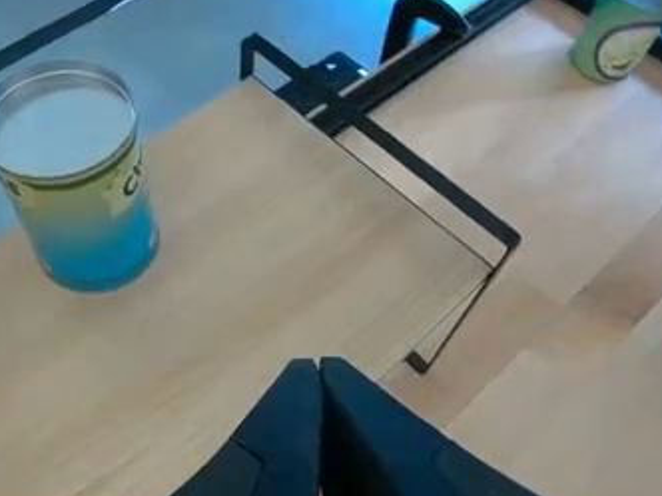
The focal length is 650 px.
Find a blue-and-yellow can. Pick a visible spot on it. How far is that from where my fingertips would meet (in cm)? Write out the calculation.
Where the fingertips would meet: pixel (310, 386), depth ~ 11.0 cm
Blue-and-yellow can: pixel (56, 124), depth ~ 27.5 cm
Forward = object depth - fingertip depth = 27.5 - 11.0 = 16.5 cm
Right of the fingertips ~ -9.3 cm
Down from the fingertips ~ -8.3 cm
Distance = sqrt(forward**2 + right**2 + down**2) = sqrt(16.5**2 + (-9.3)**2 + (-8.3)**2) = 20.7 cm
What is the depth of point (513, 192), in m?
0.56
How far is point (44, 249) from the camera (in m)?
0.31
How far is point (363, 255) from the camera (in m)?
0.36
